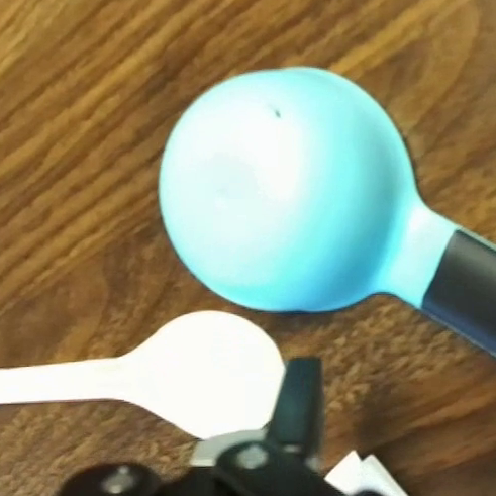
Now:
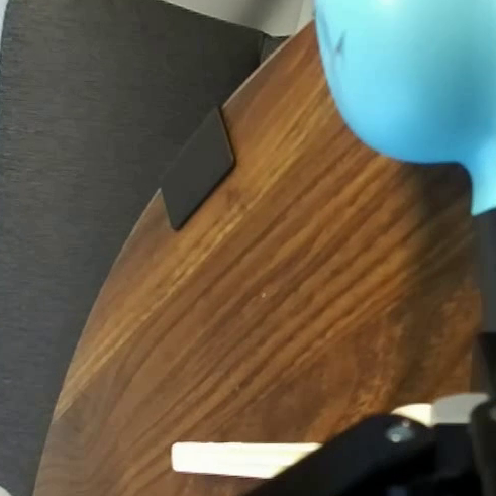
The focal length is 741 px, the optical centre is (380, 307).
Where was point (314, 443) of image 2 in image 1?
[66, 361]
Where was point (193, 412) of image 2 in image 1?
out of view
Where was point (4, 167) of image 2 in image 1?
out of view
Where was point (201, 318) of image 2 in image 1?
out of view
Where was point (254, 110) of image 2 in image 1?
out of view
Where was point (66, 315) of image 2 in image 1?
out of view
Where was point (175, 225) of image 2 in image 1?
out of view
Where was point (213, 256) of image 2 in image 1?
out of view
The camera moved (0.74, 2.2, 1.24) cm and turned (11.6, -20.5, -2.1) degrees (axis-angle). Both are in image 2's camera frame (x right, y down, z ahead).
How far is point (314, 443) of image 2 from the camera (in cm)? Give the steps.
Match in image 1: (66, 361)
Lens distortion: small
Corrected for the turn = (66, 361) rotated by (-11.6, 20.5, 2.1) degrees = (339, 500)
Shift in y = 500 - 443 = 57 px
Pixels from centre = 500 - 307 = 193 px
Depth = (focal length * move down - pixels from centre * move ahead) / shift = (741 * 2.2 - 193 * 1.24) / 57 = (1630.2 - 239.32) / 57 = 1390.88 / 57 = 24.4 cm
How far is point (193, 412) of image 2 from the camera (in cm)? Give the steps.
Match in image 1: out of view, so can't triangulate
Depth by eye: about 30.0 cm
